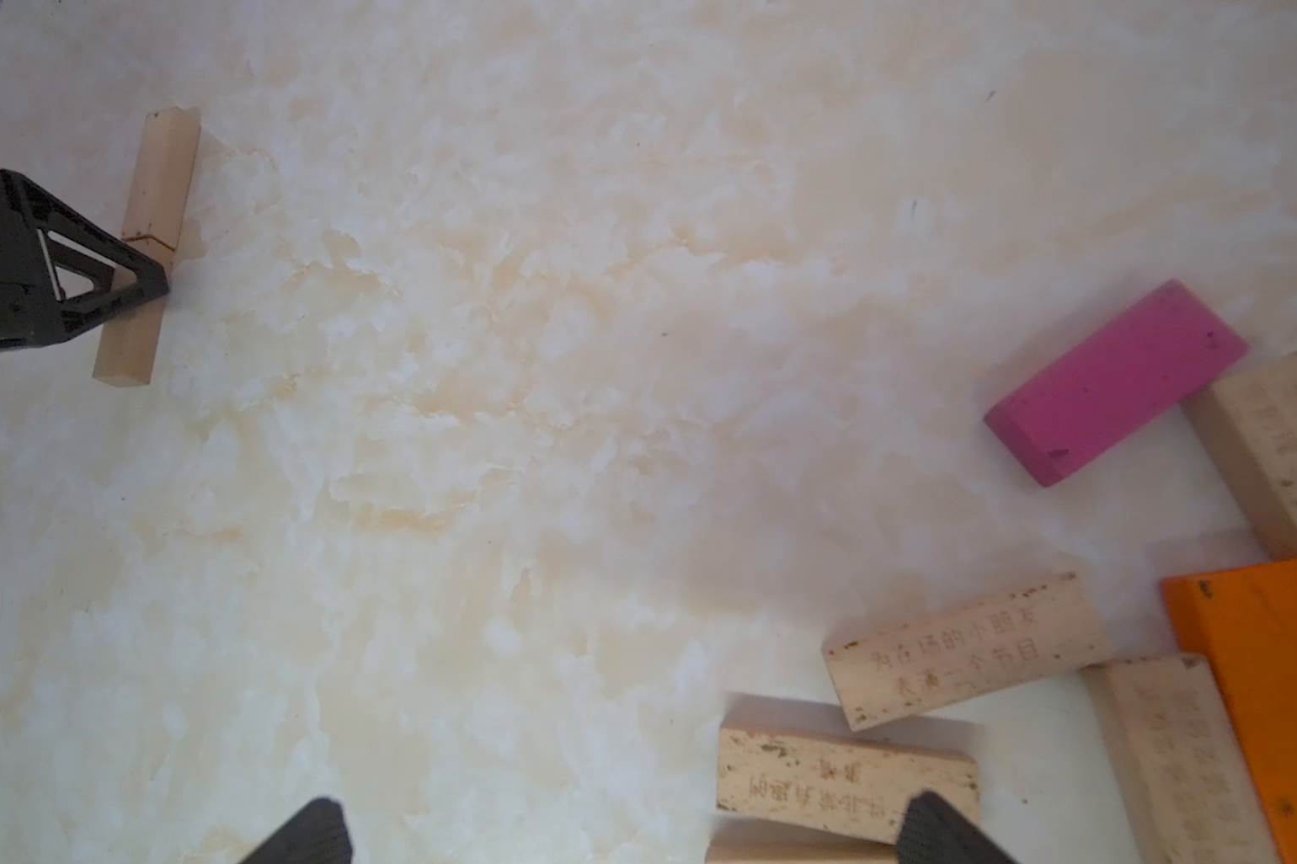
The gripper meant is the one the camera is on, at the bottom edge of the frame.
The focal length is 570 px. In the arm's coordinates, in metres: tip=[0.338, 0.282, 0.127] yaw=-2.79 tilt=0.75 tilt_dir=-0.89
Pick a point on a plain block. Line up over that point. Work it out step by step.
Plain block: pixel (1005, 640)
Where the gripper would land: (711, 739)
Offset right in the picture ≈ 0.090 m
Offset up in the picture ≈ 0.032 m
Picture right, in the arm's axes = (cos(yaw), sin(yaw)) = (cos(-2.79), sin(-2.79)) = (-0.939, -0.344)
Picture up, in the arm's axes = (-sin(yaw), cos(yaw)) = (0.344, -0.939)
Move = offset right × picture right + offset up × picture up = 0.090 × (-0.939, -0.344) + 0.032 × (0.344, -0.939) = (-0.074, -0.061) m
Goal = tip + move = (0.338, 0.282) + (-0.074, -0.061) = (0.264, 0.221) m
Length of the move = √((-0.074)² + (-0.061)²) = 0.096 m
Lined up to begin with (within 0.02 m)? 0.096 ≥ 0.02, so no
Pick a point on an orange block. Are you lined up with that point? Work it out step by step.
Orange block: pixel (1257, 616)
Where the gripper would land: (711, 739)
Offset right in the picture ≈ 0.151 m
Offset up in the picture ≈ 0.037 m
Picture right, in the arm's axes = (cos(yaw), sin(yaw)) = (cos(-2.79), sin(-2.79)) = (-0.939, -0.344)
Picture up, in the arm's axes = (-sin(yaw), cos(yaw)) = (0.344, -0.939)
Move = offset right × picture right + offset up × picture up = 0.151 × (-0.939, -0.344) + 0.037 × (0.344, -0.939) = (-0.129, -0.087) m
Goal = tip + move = (0.338, 0.282) + (-0.129, -0.087) = (0.209, 0.195) m
Length of the move = √((-0.129)² + (-0.087)²) = 0.156 m
Lined up (within 0.02 m)? 0.156 ≥ 0.02, so no
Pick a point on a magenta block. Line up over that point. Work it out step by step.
Magenta block: pixel (1168, 345)
Where the gripper would land: (711, 739)
Offset right in the picture ≈ 0.142 m
Offset up in the picture ≈ 0.112 m
Picture right, in the arm's axes = (cos(yaw), sin(yaw)) = (cos(-2.79), sin(-2.79)) = (-0.939, -0.344)
Picture up, in the arm's axes = (-sin(yaw), cos(yaw)) = (0.344, -0.939)
Move = offset right × picture right + offset up × picture up = 0.142 × (-0.939, -0.344) + 0.112 × (0.344, -0.939) = (-0.095, -0.154) m
Goal = tip + move = (0.338, 0.282) + (-0.095, -0.154) = (0.243, 0.128) m
Length of the move = √((-0.095)² + (-0.154)²) = 0.181 m
Lined up to begin with (within 0.02 m)? 0.181 ≥ 0.02, so no
